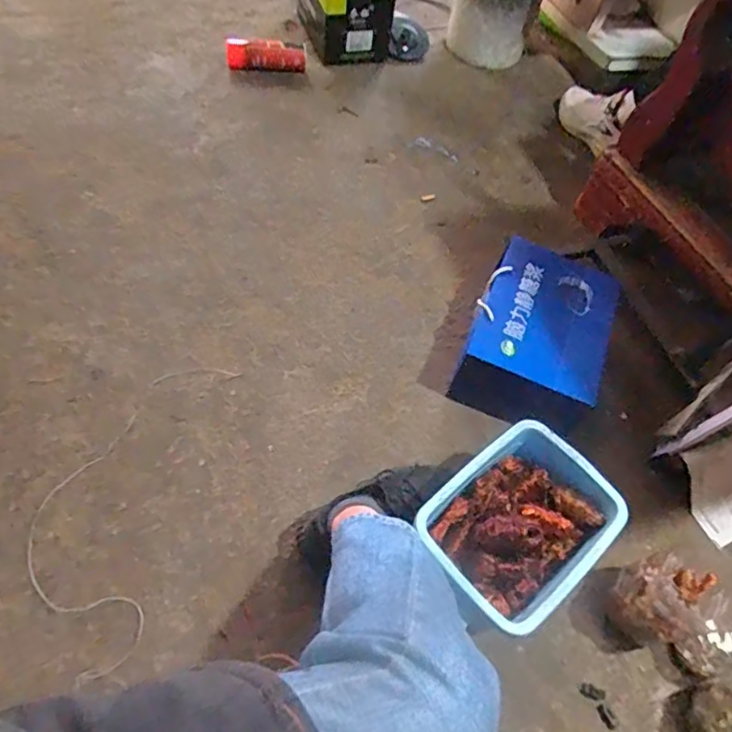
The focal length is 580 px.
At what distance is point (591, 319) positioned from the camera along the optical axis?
1.020 meters

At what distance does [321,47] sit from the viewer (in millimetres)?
1603

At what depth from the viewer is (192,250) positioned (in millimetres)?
1162

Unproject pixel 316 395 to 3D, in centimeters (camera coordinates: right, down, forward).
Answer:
(-8.8, 5.2, 102.4)

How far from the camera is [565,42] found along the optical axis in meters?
1.793

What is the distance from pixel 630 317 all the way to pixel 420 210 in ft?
1.763

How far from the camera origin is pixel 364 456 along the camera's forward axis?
3.203ft

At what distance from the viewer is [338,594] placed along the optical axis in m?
0.579

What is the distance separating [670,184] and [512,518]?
831mm

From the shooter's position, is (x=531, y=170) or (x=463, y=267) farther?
(x=531, y=170)

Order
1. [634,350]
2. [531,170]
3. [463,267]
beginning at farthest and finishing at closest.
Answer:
[531,170]
[463,267]
[634,350]

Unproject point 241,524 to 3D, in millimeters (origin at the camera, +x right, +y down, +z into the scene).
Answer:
(-190, 244, 887)

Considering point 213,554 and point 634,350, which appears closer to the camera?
point 213,554

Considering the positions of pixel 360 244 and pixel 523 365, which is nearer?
pixel 523 365

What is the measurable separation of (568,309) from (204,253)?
71.4cm

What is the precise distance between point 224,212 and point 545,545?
0.914 metres

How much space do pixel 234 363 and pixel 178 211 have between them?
425 millimetres

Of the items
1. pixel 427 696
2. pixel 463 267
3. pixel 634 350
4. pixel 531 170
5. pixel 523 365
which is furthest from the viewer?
pixel 531 170

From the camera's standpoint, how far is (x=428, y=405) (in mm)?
1045

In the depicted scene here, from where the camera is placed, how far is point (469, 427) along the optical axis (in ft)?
3.342

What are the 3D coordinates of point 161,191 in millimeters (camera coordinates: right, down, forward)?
(-456, -389, 1285)

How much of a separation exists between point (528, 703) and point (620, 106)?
1309mm

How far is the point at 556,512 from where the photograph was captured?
0.831 meters
